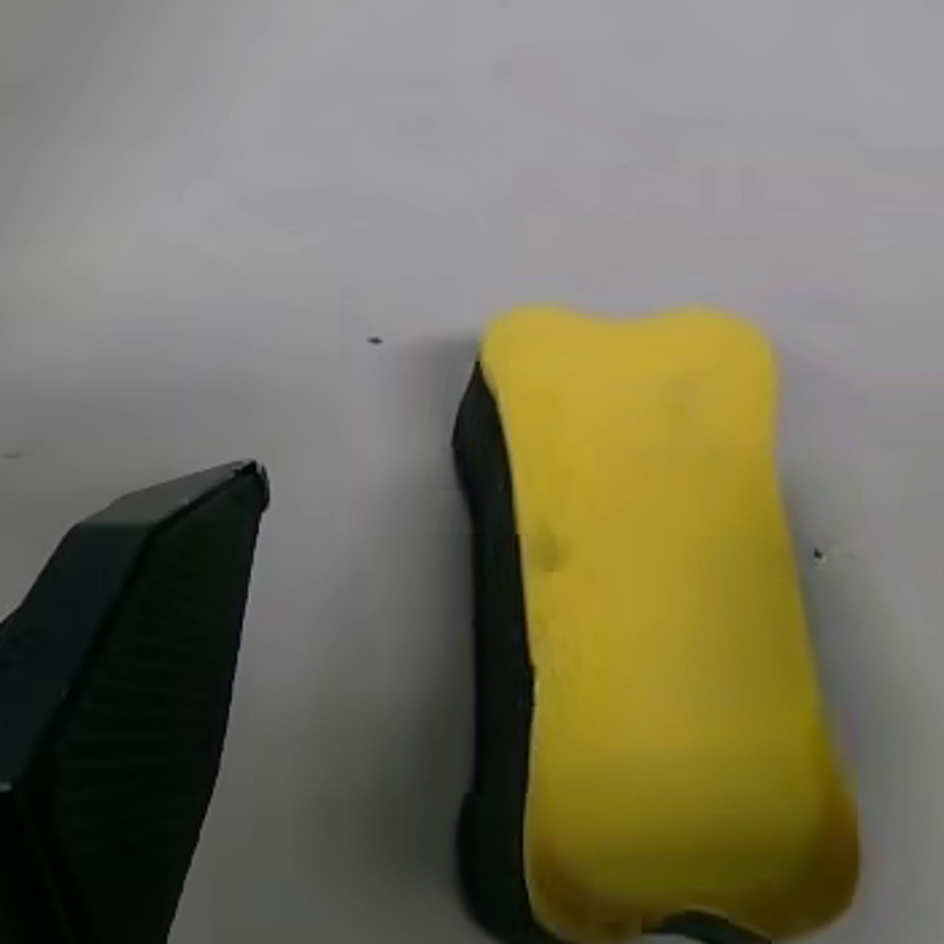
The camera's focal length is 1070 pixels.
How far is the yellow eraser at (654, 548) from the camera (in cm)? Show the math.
Actual span ~ 6.6 cm
Edge pixels: (651, 317), (659, 932)
Apparent span = sqrt((659 - 651)**2 + (932 - 317)**2) = 615 px
Depth = focal length * actual span / apparent span = 1070 * 6.6 / 615 = 11.5 cm
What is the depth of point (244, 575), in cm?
9.4
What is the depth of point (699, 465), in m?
0.12
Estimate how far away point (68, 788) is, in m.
0.06
